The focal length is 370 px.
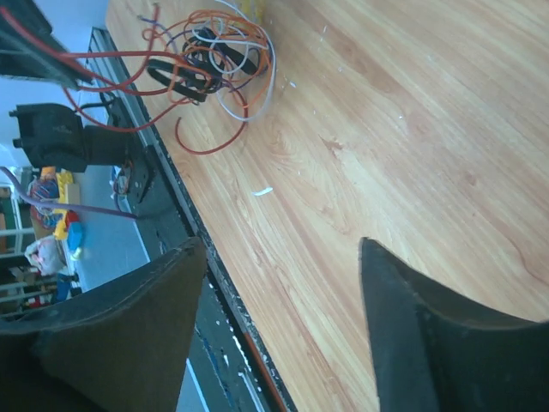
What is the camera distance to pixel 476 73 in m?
0.209

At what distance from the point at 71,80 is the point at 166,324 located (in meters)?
0.229

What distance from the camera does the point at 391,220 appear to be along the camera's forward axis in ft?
0.847

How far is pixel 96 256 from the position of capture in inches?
31.26

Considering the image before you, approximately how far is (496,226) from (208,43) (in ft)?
0.927

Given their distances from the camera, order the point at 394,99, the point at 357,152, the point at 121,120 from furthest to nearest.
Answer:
the point at 121,120 > the point at 357,152 > the point at 394,99

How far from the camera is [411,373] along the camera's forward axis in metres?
0.079

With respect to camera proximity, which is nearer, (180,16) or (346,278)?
(346,278)

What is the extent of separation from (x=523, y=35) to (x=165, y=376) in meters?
0.233

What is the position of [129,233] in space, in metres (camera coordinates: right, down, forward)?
(-0.244, 0.046, 0.636)

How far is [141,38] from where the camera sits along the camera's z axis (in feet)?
1.895

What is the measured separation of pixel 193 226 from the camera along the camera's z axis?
0.493 metres

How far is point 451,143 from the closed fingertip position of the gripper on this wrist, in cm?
14.2

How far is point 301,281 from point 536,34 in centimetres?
24.4

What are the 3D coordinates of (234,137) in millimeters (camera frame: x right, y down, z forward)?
(-42, -73, 399)

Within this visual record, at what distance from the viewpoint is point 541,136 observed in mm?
186

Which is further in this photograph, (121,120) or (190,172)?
(121,120)

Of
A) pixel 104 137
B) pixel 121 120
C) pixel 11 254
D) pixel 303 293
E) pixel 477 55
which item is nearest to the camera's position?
pixel 477 55

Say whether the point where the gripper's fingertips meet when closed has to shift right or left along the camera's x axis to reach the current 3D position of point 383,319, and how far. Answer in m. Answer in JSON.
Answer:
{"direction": "right", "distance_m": 0.029}

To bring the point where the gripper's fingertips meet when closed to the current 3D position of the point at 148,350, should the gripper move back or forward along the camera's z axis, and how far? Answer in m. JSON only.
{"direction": "back", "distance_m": 0.053}

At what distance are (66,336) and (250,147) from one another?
32.6 centimetres

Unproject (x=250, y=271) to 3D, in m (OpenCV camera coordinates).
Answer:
(-0.025, 0.069, 0.391)

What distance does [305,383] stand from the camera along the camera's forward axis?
0.335 metres

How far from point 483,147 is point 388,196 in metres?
0.071

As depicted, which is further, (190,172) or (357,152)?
(190,172)

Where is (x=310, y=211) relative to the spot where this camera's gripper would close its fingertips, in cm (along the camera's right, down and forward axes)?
(3.0, -1.2, 16.9)

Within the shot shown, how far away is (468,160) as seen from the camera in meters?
0.215
